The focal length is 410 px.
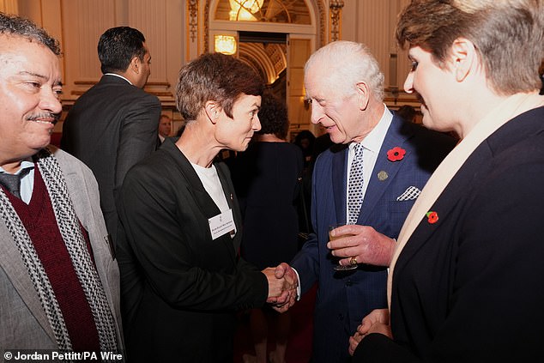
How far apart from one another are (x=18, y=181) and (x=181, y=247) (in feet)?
2.09

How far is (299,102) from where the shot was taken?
927 centimetres

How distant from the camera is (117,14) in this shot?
309 inches

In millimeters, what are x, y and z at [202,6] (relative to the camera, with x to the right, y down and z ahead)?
(-1399, -3545, 8297)

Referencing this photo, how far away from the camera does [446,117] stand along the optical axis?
1067mm

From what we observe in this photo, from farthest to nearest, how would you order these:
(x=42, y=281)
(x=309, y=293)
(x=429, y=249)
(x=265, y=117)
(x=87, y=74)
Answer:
(x=87, y=74) → (x=309, y=293) → (x=265, y=117) → (x=42, y=281) → (x=429, y=249)

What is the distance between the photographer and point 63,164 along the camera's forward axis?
1.68m

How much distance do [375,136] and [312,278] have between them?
31.6 inches

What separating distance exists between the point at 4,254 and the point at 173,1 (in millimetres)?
7926

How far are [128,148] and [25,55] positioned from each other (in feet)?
4.51

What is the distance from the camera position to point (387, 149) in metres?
1.82

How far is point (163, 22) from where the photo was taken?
805 centimetres

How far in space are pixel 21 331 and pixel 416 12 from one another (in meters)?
1.47

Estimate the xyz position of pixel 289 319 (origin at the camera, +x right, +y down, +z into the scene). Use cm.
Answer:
(15, 115, 340)

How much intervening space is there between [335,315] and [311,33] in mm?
8264

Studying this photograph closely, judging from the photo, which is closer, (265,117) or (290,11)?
(265,117)

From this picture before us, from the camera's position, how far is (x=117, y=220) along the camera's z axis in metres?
2.78

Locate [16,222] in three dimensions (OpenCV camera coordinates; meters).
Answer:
(-0.83, 0.13, 1.33)

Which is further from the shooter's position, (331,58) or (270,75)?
(270,75)

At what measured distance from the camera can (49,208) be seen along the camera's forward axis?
151cm

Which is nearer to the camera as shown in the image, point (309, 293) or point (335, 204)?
point (335, 204)

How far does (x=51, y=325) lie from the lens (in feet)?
4.44

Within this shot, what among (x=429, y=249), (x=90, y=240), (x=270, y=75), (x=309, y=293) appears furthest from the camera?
(x=270, y=75)
